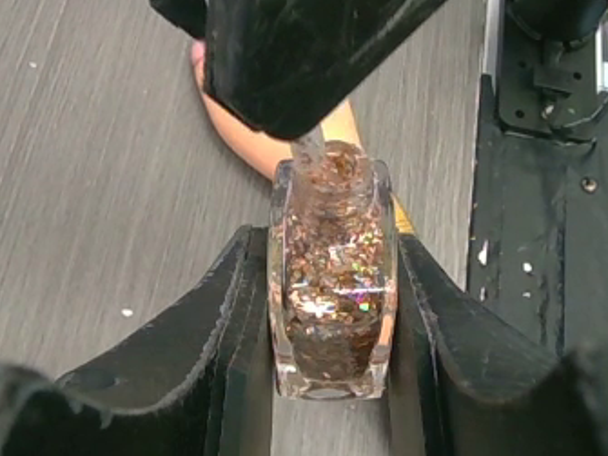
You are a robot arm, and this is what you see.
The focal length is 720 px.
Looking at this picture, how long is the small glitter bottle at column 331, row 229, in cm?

4.4 cm

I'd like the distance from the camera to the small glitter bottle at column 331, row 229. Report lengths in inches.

4.3 in

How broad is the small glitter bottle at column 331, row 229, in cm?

2.0 cm

